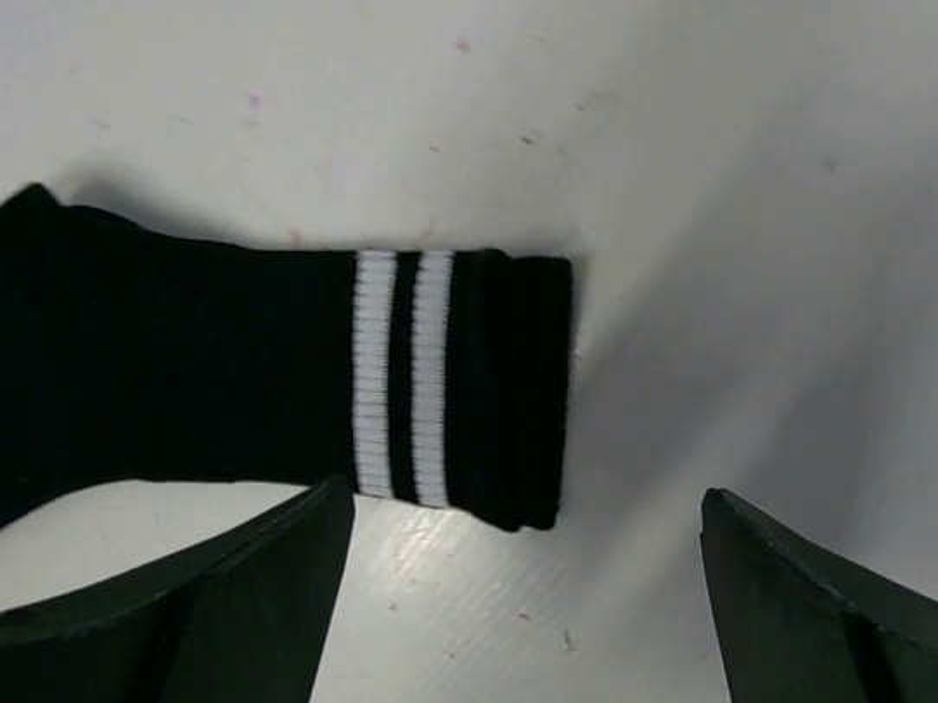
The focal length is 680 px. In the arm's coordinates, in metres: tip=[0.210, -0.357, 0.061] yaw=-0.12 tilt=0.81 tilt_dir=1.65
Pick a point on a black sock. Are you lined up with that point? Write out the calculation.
Black sock: at (163, 355)
Spot straight below the gripper: (562, 470)
Offset right in the image ~ -0.125 m
Offset up in the image ~ 0.031 m
Image right, in the arm's axes = (cos(yaw), sin(yaw)) = (cos(-0.12), sin(-0.12)) = (0.993, -0.120)
Image up, in the arm's axes = (-sin(yaw), cos(yaw)) = (0.120, 0.993)
Move = offset right * image right + offset up * image up = -0.125 * (0.993, -0.120) + 0.031 * (0.120, 0.993) = (-0.120, 0.046) m
Goal = tip + move = (0.210, -0.357) + (-0.120, 0.046) = (0.090, -0.311) m
Distance to move = sqrt((-0.120)**2 + 0.046**2) = 0.129 m
Lined up (within 0.02 m)? 0.129 >= 0.02, so no
